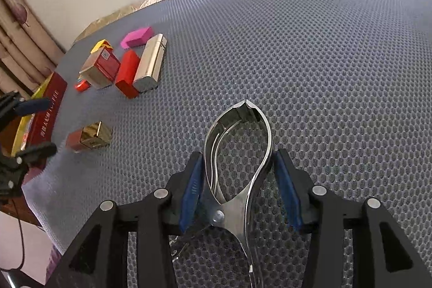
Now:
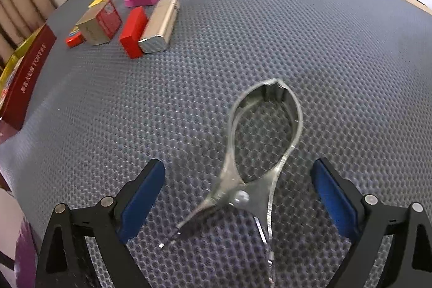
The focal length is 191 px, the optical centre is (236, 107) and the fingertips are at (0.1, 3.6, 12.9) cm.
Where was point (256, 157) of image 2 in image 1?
[236, 177]
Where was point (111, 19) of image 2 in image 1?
[109, 64]
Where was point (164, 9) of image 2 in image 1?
[151, 49]
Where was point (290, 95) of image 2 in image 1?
[259, 113]
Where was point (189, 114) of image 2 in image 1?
[178, 144]
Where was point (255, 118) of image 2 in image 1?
[234, 140]
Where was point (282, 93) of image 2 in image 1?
[254, 112]
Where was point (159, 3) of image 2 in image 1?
[147, 43]
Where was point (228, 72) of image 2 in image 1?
[210, 99]
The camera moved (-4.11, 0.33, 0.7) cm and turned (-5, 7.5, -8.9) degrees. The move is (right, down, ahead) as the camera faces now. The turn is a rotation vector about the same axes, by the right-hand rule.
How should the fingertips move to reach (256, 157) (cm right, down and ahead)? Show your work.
In image 1: (236, 177)
Lens distortion: small
With the camera's turn undone = (236, 177) rotated by (5, -7.5, 8.9) degrees = (202, 157)
Disparity in x = 202 - 256 = -54 px
Pixels from centre = 202 - 236 = -34 px
Depth = (focal length · move right - pixels from centre · move ahead) / disparity = (191 · (-4.11) - (-34) · 0.7) / (-54) = (-785.01 - (-23.8)) / (-54) = -761.21 / (-54) = 14.1 cm
Right of the camera ≈ 1.6 cm
Down from the camera ≈ 3.8 cm
From the fingertips = (right, down, depth) - fingertips = (1.6, 3.8, 14.1) - (0.1, 3.6, 12.9) = (1.5, 0.2, 1.2) cm
Between the fingers? maybe
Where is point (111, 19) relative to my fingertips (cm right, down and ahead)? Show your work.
In image 1: (109, 64)
Lens distortion: too large to triangulate
Depth by eye ≈ 20.8 cm
Right of the camera ≈ -17.9 cm
Down from the camera ≈ -12.5 cm
From the fingertips = (right, down, depth) - fingertips = (-17.9, -12.5, 20.8) - (0.1, 3.6, 12.9) = (-18.0, -16.1, 7.9) cm
Between the fingers? no
